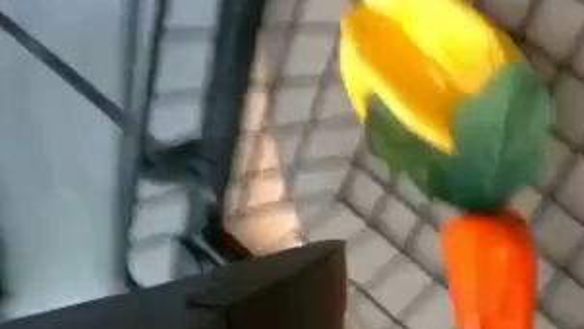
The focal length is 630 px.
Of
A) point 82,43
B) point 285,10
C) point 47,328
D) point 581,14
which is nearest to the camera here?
point 47,328

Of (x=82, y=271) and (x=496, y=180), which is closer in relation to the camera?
(x=496, y=180)

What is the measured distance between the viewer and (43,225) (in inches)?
100.73

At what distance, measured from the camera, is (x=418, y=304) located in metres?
0.345

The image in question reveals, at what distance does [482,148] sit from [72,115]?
205.5 cm

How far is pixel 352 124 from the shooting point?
0.340 m

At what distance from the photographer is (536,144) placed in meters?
0.250

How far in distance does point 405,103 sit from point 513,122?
0.156 feet

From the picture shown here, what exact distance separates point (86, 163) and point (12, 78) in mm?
433

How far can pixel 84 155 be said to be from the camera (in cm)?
219.3

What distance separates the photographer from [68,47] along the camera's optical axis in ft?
6.745

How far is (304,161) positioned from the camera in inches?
14.71

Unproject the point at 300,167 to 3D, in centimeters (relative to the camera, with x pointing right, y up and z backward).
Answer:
(0.7, -0.2, -37.8)

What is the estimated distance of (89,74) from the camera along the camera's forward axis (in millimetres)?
2029

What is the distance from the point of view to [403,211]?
332 mm

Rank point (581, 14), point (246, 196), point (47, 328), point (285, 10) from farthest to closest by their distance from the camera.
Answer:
point (246, 196) > point (285, 10) > point (581, 14) > point (47, 328)

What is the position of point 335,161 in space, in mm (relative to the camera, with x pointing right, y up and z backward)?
(26, 2, -356)

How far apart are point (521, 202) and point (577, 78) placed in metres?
0.064

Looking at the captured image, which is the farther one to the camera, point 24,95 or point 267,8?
point 24,95

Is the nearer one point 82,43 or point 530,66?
point 530,66

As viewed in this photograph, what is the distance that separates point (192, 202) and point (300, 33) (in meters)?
0.150

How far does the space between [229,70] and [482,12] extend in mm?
167

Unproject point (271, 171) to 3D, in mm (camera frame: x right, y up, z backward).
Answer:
(-11, -4, -398)
